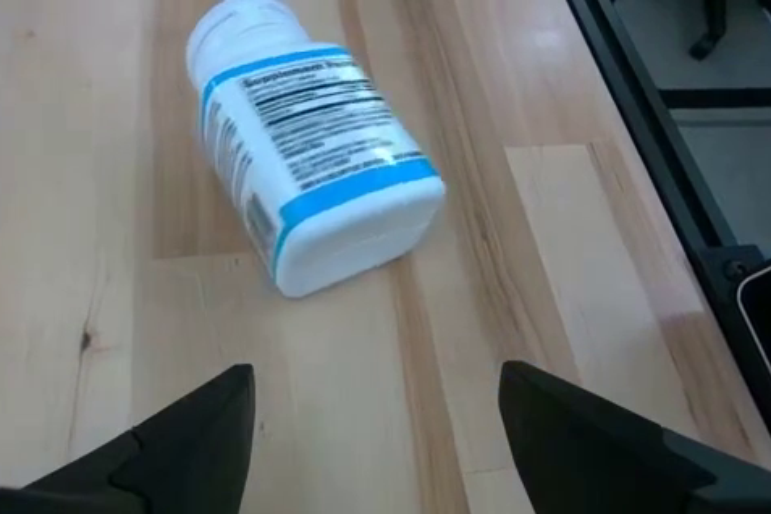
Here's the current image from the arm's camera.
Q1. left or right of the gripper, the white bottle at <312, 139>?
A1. left

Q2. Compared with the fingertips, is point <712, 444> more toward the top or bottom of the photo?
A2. bottom

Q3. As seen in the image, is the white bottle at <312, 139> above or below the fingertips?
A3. above

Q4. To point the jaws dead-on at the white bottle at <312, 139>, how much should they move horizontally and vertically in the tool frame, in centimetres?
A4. left 1.5, up 4.7

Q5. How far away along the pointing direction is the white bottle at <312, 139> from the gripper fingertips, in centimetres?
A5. 4.2

